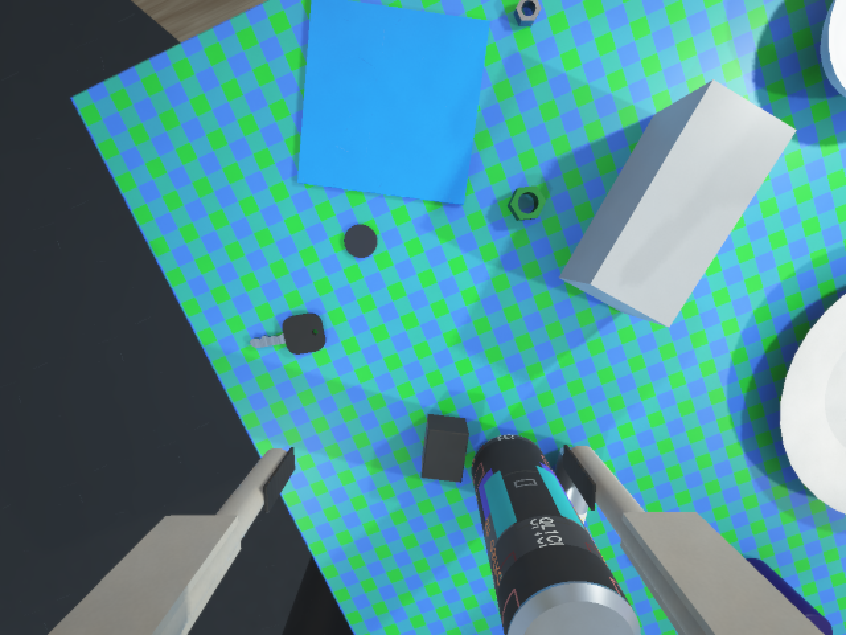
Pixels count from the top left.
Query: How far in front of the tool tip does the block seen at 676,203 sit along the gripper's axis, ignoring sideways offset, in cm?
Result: 7.1 cm.
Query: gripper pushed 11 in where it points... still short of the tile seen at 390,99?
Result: No
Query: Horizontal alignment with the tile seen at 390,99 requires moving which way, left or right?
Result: Hmm, left.
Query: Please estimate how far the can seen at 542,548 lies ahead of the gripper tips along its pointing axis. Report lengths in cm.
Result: Looks like 1.3 cm.
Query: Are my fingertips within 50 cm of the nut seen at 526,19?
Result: Yes
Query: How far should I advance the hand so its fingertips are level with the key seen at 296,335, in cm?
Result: Looks like 11.9 cm.
